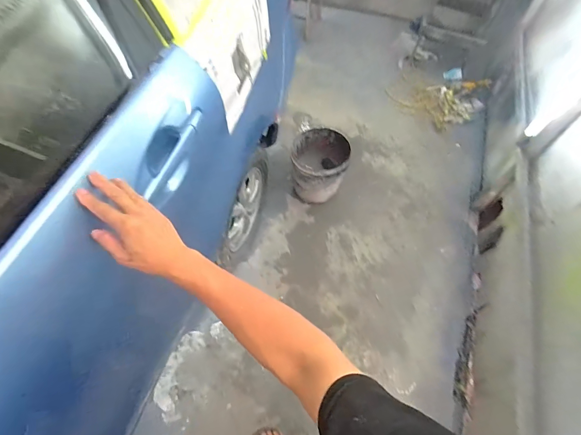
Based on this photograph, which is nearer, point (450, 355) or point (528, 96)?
point (450, 355)

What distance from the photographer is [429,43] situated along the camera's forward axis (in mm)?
2351

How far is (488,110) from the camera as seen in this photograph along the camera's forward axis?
1991mm

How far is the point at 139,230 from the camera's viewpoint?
43.4 centimetres

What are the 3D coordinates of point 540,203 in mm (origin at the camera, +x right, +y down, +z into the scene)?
(999, -57, 1256)

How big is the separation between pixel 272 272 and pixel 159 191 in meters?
1.120

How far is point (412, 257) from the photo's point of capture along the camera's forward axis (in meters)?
1.681

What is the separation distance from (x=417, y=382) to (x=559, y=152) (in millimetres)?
1068

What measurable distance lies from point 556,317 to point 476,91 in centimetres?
167.9

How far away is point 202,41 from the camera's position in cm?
63.9

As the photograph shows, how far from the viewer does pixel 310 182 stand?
1.689 m

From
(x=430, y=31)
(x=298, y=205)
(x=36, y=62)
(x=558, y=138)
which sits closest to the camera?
(x=36, y=62)

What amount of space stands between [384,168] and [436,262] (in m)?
0.636

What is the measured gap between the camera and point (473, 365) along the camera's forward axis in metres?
1.369

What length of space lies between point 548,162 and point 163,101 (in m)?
1.411

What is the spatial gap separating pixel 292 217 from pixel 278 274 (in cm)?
36.4

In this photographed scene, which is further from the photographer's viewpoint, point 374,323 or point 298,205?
point 298,205

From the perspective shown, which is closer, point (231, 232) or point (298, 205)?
point (231, 232)

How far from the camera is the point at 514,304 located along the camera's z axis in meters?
1.140

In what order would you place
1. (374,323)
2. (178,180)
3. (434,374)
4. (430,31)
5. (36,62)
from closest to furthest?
(36,62) < (178,180) < (434,374) < (374,323) < (430,31)

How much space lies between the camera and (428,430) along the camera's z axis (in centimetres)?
26.0

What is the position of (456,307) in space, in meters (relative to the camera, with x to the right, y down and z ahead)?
(0.814, 0.444, 1.548)

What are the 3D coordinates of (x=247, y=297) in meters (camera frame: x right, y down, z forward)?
(-0.058, 0.106, 0.419)
